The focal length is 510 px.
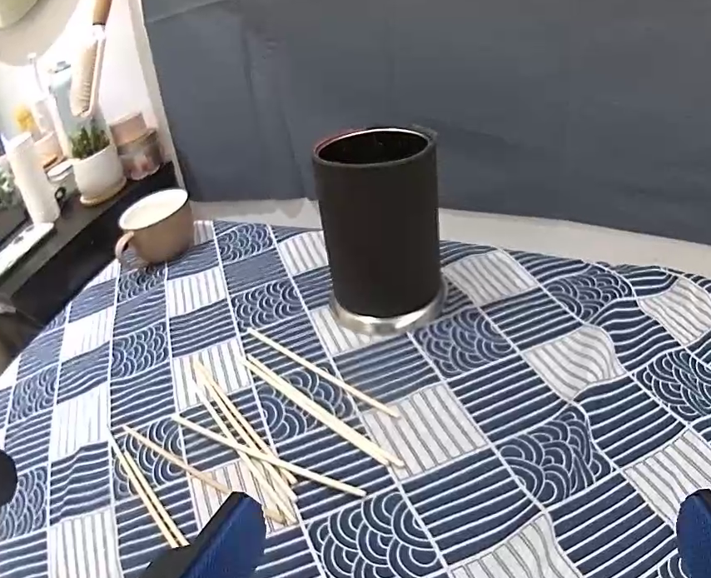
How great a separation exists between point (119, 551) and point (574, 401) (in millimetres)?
377

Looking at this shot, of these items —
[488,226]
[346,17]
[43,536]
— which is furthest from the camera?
[488,226]

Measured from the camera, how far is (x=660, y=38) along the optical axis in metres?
0.405

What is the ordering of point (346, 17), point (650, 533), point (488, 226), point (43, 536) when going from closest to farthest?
point (650, 533), point (43, 536), point (346, 17), point (488, 226)

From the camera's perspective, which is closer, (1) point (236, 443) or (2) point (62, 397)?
(1) point (236, 443)

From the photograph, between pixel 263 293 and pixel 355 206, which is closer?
pixel 355 206

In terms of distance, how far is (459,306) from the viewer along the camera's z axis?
489 millimetres

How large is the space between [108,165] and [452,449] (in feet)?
2.155

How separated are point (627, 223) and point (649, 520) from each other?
1.232ft

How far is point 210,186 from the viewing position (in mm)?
792

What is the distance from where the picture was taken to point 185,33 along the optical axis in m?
0.646

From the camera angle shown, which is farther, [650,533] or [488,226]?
[488,226]

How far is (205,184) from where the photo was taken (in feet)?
2.609

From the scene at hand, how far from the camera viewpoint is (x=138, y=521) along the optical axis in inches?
13.61

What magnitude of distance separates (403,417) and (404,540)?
0.108 metres

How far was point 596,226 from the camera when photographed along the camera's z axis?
1.835 feet

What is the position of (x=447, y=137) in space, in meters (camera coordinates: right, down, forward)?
(0.102, -0.180, 0.581)

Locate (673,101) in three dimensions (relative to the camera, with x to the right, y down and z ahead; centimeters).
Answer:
(31.5, -20.9, 43.5)

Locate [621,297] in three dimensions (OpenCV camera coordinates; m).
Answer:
(0.260, 0.004, 0.459)

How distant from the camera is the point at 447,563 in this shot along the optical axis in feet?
0.937

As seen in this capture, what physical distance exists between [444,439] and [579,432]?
102mm

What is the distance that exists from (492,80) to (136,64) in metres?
0.552

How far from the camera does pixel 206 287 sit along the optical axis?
592mm
